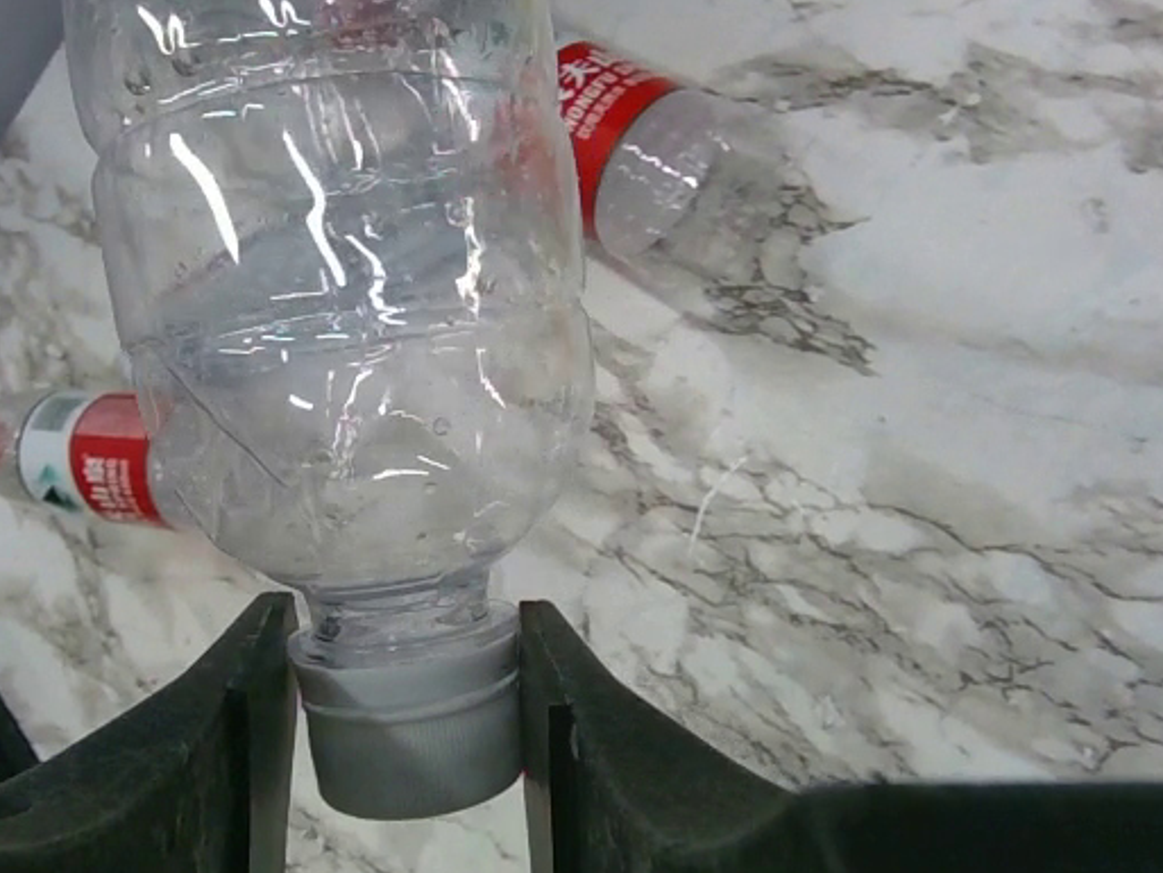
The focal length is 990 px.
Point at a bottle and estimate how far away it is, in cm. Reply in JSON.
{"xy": [336, 200], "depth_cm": 11.0}
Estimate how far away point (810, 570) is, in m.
0.335
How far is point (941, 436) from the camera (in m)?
0.323
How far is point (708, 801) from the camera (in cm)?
7.3
